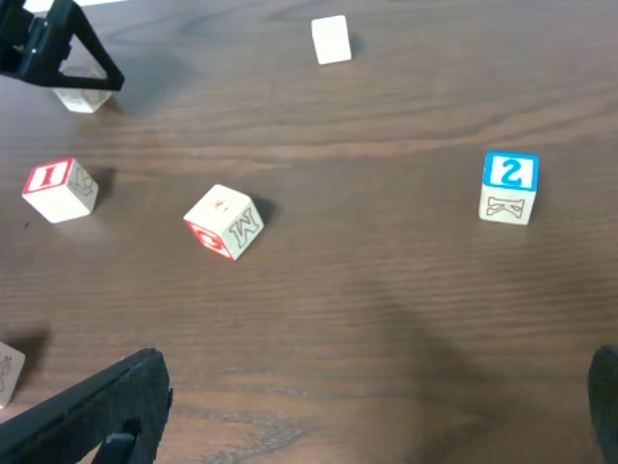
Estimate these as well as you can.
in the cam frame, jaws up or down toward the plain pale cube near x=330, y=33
up
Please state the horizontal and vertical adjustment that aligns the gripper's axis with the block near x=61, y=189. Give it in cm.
left by 21.0, then down by 2.8
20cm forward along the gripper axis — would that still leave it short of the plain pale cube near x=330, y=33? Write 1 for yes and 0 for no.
1
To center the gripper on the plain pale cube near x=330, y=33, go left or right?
left
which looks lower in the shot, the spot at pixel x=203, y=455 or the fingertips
the spot at pixel x=203, y=455
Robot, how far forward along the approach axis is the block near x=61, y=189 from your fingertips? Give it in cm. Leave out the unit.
19.8
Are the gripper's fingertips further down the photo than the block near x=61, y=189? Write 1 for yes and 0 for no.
1
